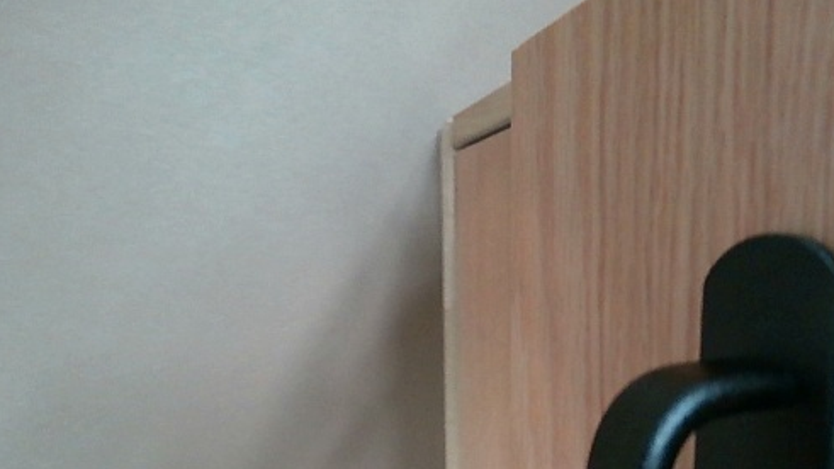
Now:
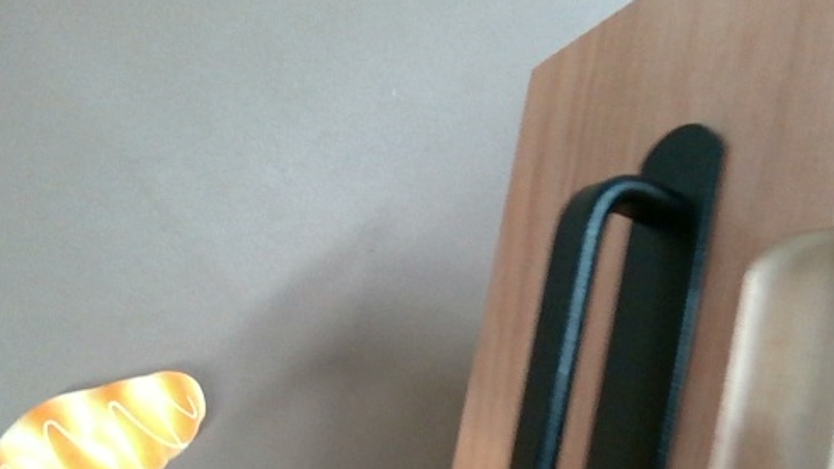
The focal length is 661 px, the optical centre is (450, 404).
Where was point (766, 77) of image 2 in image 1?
moved
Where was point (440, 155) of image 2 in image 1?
[61, 85]
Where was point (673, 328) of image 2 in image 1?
moved
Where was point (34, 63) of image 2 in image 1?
out of view
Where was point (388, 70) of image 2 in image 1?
out of view
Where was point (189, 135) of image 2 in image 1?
out of view
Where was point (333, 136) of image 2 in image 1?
out of view
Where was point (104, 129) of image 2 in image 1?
out of view
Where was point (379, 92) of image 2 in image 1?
out of view
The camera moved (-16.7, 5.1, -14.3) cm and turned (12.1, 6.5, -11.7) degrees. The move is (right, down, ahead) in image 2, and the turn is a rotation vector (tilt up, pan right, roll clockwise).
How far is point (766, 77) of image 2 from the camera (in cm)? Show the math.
Match in image 1: it moved, so can't triangulate
Depth by eye: about 16.2 cm
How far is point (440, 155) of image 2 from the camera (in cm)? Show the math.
Match in image 1: (61, 85)
Lens distortion: small
With the camera's turn undone = (61, 85) rotated by (-12.1, -6.5, 11.7) degrees = (54, 152)
Shift in x = 54 - 440 = -386 px
Pixels from centre = 54 - 450 = -396 px
Depth = (focal length * move right - pixels from centre * move ahead) / shift = (661 * (-16.7) - (-396) * (-14.3)) / (-386) = (-11038.7 - 5662.8) / (-386) = -16701.5 / (-386) = 43.3 cm
